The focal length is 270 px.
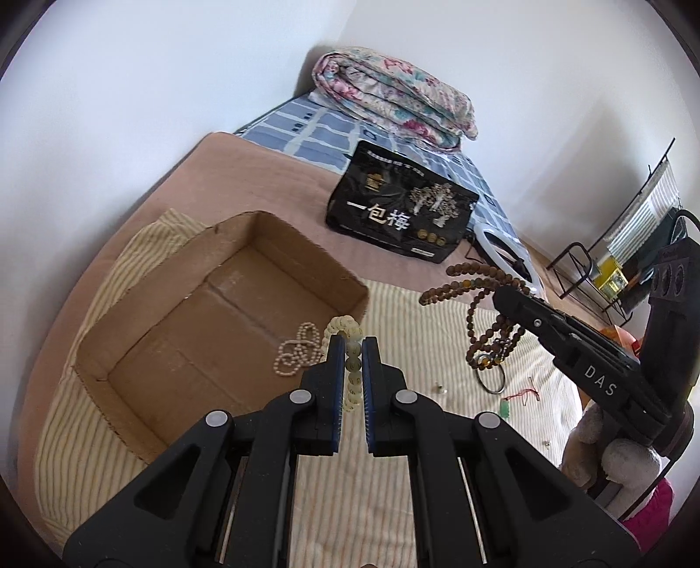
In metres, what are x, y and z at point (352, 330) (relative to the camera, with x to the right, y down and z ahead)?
(0.001, 0.027, 0.132)

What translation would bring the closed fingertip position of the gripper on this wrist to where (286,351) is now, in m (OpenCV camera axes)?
(-0.066, 0.043, 0.135)

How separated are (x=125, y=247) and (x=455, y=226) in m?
0.507

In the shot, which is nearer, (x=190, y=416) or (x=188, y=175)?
(x=190, y=416)

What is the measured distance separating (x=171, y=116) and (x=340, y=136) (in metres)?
0.571

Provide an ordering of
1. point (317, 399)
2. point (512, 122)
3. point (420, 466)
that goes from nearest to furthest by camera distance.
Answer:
1. point (420, 466)
2. point (317, 399)
3. point (512, 122)

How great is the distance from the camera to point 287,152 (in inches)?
22.54

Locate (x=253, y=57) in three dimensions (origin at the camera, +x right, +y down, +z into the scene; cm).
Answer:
(-22.1, -49.2, 43.0)

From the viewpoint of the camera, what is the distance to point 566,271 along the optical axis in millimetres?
1917

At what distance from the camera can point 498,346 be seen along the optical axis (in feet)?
0.558

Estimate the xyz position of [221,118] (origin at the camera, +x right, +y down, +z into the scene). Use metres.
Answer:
(-0.283, -0.343, 0.465)

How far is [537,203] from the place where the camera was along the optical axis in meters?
1.632

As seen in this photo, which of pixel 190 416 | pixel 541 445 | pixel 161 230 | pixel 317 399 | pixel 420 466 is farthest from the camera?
pixel 541 445

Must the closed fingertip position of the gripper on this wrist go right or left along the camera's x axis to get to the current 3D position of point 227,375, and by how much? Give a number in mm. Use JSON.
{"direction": "left", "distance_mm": 117}

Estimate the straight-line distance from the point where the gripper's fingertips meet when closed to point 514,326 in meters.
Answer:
0.117

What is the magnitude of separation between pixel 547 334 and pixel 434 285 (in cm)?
33.3

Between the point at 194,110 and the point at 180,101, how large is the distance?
0.195 feet

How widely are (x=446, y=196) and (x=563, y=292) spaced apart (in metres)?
1.887

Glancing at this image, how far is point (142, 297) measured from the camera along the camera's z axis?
0.608 ft

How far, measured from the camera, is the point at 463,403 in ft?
1.032

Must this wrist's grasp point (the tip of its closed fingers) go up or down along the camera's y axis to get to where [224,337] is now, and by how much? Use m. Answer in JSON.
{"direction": "down", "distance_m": 0.027}

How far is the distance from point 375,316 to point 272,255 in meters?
0.154

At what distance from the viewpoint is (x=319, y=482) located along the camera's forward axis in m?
0.198

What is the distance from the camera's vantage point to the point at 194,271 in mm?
248

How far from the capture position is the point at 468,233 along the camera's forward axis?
612 millimetres

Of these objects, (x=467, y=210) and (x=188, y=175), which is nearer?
(x=188, y=175)

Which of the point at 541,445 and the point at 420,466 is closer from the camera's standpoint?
the point at 420,466
